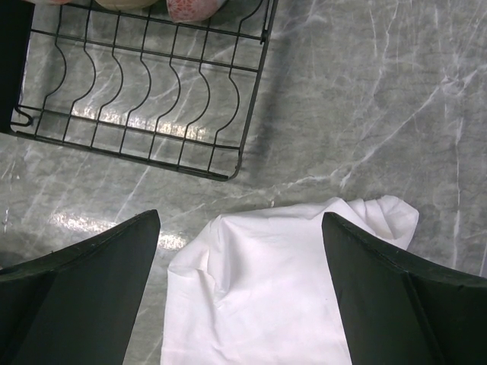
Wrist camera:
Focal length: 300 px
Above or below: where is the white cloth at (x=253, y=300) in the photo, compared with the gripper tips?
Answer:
below
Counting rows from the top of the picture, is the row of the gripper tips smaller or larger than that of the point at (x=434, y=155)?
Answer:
larger
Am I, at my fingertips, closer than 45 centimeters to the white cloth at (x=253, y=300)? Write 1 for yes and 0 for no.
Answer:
1
